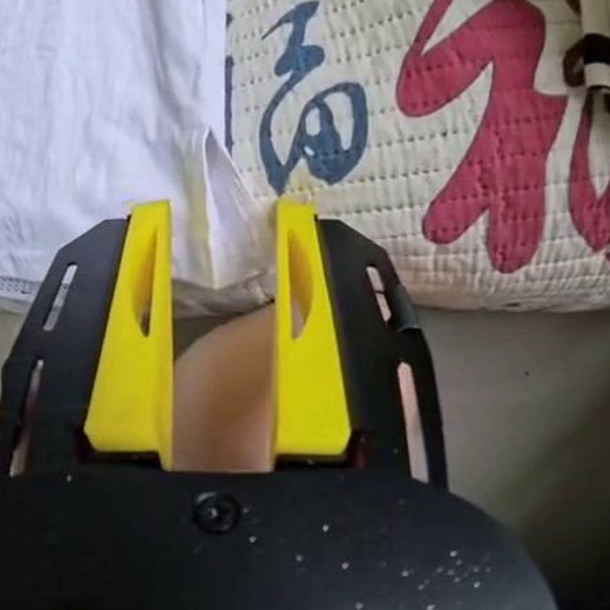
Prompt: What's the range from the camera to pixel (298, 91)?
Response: 6.2 inches.

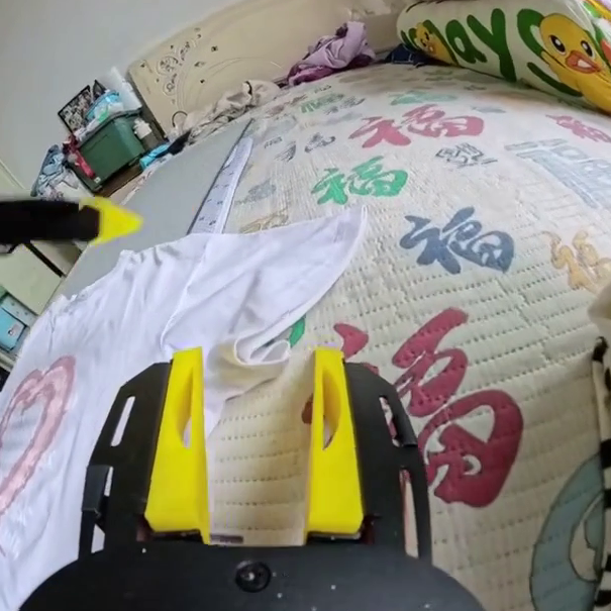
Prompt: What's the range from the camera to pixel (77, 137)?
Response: 51.4 inches.

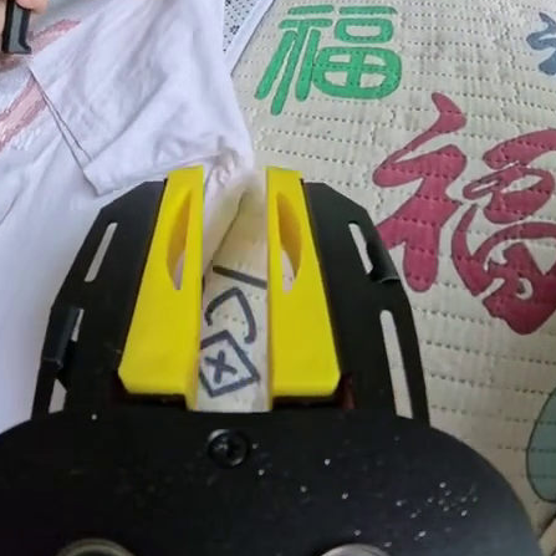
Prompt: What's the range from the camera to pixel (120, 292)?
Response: 3.0 inches.

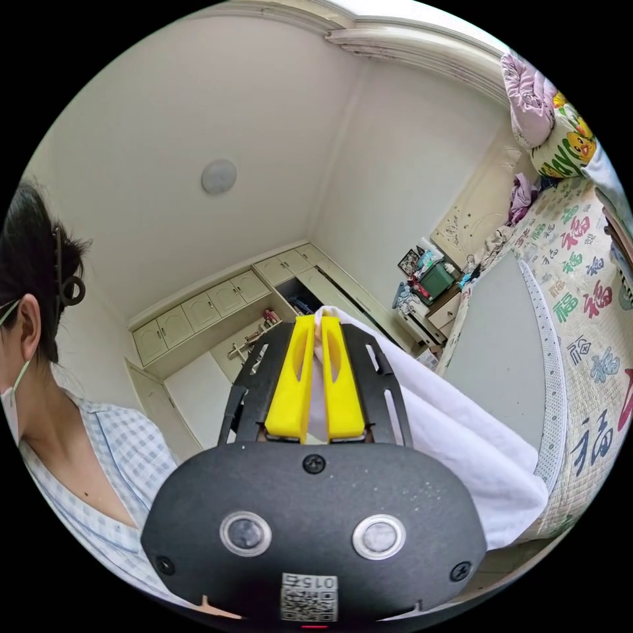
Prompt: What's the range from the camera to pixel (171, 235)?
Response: 63.0 inches.

